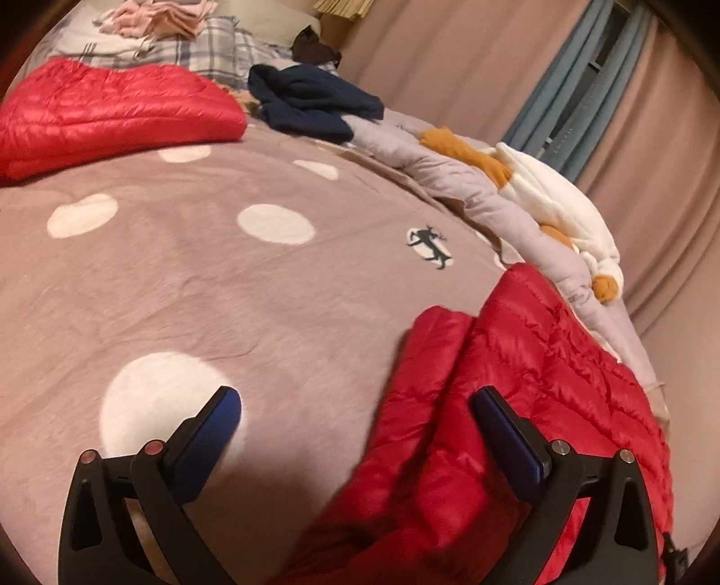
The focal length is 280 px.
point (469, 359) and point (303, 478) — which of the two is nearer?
point (303, 478)

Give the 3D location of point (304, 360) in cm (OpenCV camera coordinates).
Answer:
(-2.8, 2.6, 14.0)

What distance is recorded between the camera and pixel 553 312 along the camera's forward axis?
0.489 ft

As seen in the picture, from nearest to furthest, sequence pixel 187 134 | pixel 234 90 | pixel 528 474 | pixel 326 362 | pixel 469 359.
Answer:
1. pixel 528 474
2. pixel 469 359
3. pixel 326 362
4. pixel 187 134
5. pixel 234 90

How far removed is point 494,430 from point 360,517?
5.8 centimetres

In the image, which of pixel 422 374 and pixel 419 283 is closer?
pixel 422 374

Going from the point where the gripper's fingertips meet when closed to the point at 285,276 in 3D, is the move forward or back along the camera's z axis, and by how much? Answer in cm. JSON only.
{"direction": "forward", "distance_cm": 4.7}

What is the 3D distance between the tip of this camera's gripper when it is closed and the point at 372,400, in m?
0.017

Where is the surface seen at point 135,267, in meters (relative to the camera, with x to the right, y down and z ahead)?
(-0.134, -0.025, 0.126)

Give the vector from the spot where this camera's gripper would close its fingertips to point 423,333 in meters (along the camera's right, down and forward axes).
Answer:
(0.035, -0.022, 0.019)

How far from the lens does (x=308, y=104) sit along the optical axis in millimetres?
455

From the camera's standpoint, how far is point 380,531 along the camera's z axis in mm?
77

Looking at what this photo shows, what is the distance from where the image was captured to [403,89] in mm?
1030

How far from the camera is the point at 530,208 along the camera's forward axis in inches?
21.23

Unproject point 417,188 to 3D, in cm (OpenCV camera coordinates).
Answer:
(10.0, -20.7, 43.9)

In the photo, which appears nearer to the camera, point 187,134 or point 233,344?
point 233,344

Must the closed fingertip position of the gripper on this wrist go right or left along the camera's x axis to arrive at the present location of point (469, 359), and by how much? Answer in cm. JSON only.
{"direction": "right", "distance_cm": 5.0}

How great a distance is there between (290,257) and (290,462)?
0.455ft

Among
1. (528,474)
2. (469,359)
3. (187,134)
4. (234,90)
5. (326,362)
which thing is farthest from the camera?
(234,90)

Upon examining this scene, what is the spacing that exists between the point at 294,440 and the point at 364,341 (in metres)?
0.076

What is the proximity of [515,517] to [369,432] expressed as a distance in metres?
0.080

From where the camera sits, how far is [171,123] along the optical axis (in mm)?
213

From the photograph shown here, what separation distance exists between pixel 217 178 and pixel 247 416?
0.237m

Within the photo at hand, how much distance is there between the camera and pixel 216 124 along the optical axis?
0.873ft

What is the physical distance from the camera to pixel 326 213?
263 millimetres

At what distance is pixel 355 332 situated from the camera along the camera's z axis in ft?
0.554

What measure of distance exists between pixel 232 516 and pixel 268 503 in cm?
1.6
